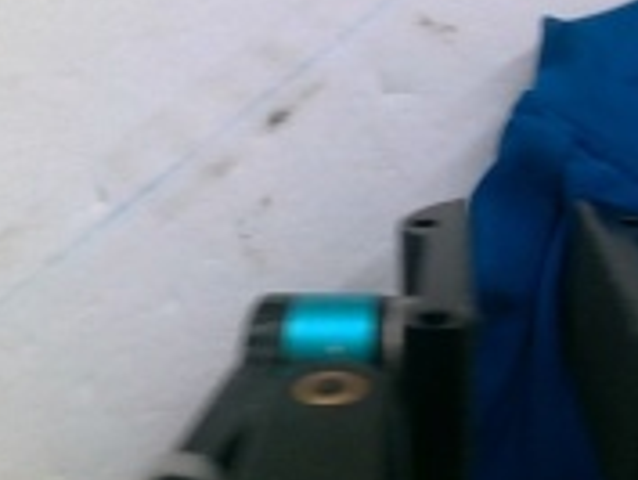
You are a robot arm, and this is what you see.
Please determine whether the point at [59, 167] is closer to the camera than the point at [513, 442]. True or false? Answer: false
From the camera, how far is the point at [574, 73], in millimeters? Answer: 110
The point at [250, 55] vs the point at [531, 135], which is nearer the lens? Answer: point at [531, 135]
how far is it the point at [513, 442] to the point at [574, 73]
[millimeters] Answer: 54
